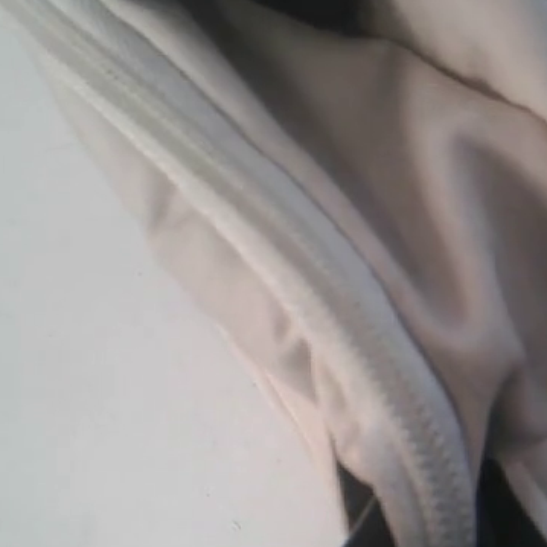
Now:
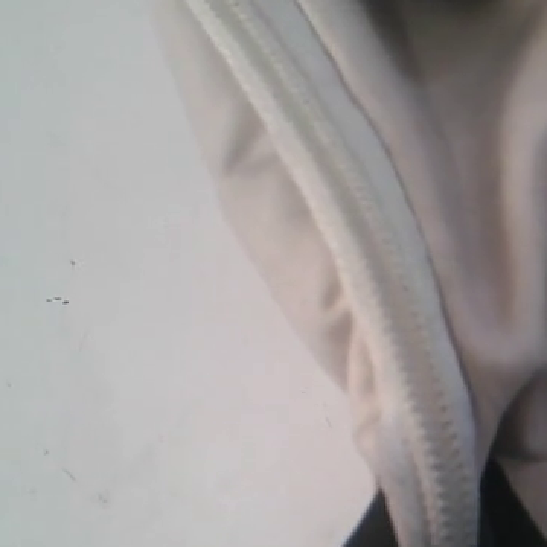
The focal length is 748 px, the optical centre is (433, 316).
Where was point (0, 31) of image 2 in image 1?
out of view
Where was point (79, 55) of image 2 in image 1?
out of view
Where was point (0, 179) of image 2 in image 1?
out of view
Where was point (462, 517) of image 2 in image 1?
on the gripper
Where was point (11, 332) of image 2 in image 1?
out of view
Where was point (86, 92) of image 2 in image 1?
out of view
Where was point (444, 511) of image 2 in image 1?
moved
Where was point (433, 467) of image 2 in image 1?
moved
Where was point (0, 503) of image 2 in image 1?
out of view
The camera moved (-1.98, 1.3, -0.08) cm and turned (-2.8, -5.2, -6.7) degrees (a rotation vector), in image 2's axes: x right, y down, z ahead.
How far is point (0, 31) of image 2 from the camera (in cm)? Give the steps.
In image 1: out of view, so can't triangulate
Estimated depth ≈ 31.5 cm
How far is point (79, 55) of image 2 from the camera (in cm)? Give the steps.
In image 1: out of view, so can't triangulate
Estimated depth ≈ 31.3 cm
